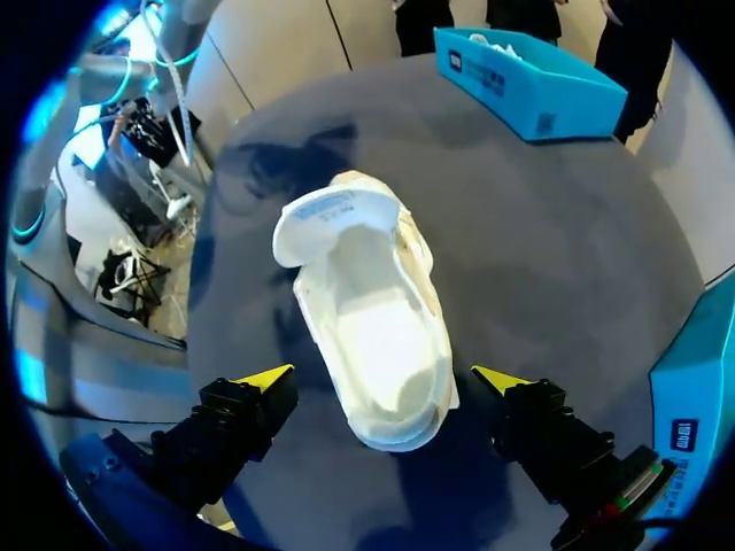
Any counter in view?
Yes.
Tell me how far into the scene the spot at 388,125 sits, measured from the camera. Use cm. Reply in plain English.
Roughly 37.4 centimetres.
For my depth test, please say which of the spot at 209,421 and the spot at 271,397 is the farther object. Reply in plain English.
Farther: the spot at 271,397
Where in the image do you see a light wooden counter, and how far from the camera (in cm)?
I can't answer that: there isn't a light wooden counter in the photo.
